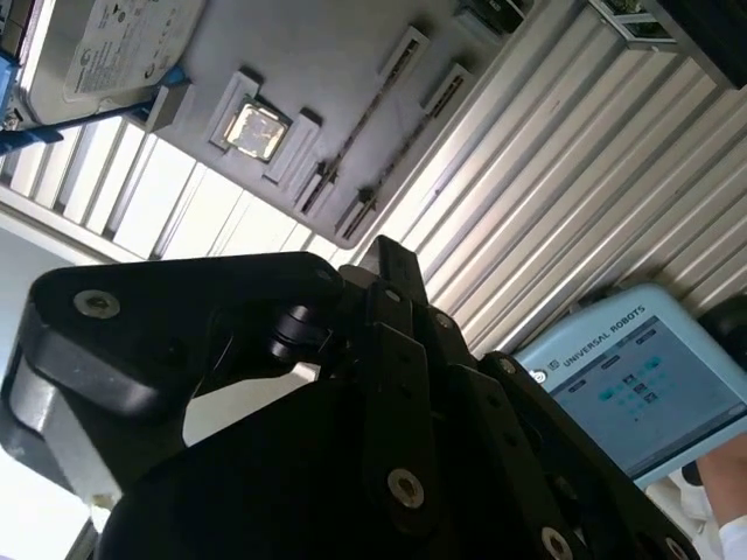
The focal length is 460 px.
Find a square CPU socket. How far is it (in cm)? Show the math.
Position in the image: (255, 133)
Opposite edges: (234, 117), (278, 144)
Size in pixels = √((278 - 234)² + (144 - 117)²) = 52 px
True size ≈ 3.3 cm
Distance = focal length × true size / size in pixels = 460 × 3.3 / 52 = 29.2 cm
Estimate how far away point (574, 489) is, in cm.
8.9
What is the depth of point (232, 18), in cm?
29.0
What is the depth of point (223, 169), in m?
0.338
